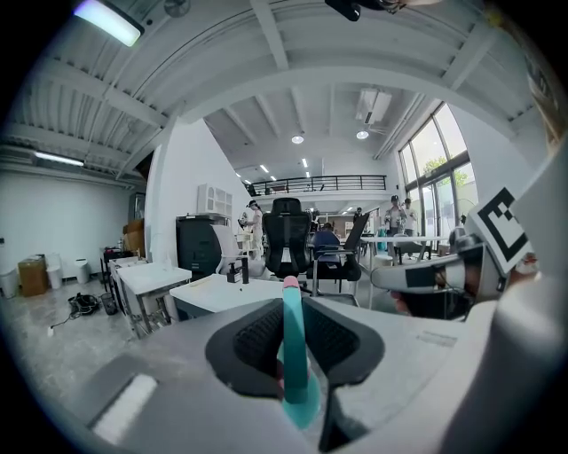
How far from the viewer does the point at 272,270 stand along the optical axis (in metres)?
1.40

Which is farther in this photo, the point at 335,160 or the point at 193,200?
the point at 335,160

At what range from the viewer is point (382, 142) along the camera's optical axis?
4.27m

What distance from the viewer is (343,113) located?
12.803 feet

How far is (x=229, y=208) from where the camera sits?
3.50m

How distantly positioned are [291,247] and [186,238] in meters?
1.25

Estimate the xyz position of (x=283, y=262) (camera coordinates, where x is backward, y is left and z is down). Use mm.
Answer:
(-1349, 36, 348)

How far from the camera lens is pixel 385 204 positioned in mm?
5012

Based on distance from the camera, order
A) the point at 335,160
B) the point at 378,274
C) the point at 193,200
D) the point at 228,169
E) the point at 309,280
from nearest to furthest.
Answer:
the point at 378,274, the point at 309,280, the point at 193,200, the point at 228,169, the point at 335,160

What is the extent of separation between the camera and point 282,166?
619.9 cm

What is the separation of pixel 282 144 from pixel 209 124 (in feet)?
11.45

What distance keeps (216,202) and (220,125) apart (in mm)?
4566

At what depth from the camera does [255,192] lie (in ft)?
22.54

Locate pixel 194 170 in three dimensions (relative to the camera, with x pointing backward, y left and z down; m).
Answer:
(-2.415, 1.983, -1.261)

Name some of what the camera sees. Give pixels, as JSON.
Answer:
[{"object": "bottle", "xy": [292, 345]}]

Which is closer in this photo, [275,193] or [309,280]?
[309,280]

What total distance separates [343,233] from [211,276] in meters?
5.98

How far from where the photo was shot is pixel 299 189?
6.23 m
